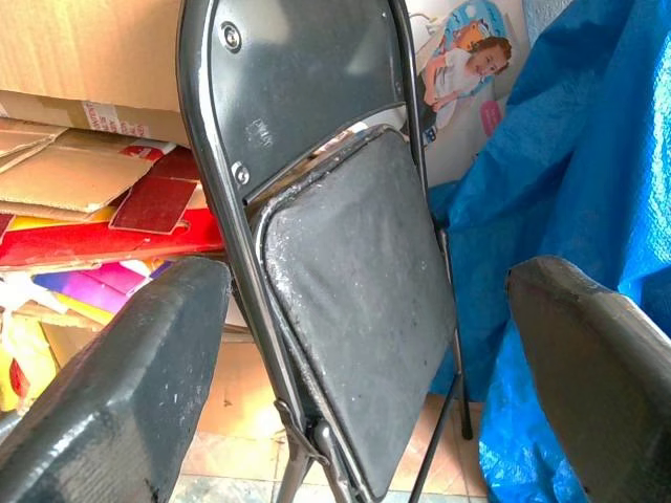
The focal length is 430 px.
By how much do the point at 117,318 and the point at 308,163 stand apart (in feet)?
1.326

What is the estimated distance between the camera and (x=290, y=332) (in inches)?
15.59

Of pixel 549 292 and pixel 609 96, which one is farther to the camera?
pixel 609 96

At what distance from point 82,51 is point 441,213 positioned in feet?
1.869

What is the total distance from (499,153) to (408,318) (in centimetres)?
30.3

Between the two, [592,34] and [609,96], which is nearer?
[609,96]

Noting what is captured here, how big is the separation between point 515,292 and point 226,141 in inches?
10.23

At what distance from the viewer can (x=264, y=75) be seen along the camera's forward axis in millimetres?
349

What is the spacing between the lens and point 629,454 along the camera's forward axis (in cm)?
6.3

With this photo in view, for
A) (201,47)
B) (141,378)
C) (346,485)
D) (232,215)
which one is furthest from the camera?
(346,485)

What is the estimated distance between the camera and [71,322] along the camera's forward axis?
1.519 feet

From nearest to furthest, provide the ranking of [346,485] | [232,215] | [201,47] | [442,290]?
[201,47] → [232,215] → [346,485] → [442,290]

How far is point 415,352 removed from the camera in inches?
23.19

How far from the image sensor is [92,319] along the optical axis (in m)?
0.436

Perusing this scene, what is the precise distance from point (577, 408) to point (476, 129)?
2.802ft

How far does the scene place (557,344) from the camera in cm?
8.0

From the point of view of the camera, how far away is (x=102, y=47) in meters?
0.407

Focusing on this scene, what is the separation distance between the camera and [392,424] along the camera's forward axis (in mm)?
519

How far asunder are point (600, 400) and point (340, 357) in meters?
0.393

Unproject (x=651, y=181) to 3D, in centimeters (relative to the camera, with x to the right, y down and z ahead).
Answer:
(34.9, -7.0, 47.5)

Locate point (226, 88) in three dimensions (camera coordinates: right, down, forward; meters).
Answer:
(-0.082, -0.114, 0.308)

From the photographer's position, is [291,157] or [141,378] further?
[291,157]

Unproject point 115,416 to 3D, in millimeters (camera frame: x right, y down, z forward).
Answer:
(-29, 22, 55)
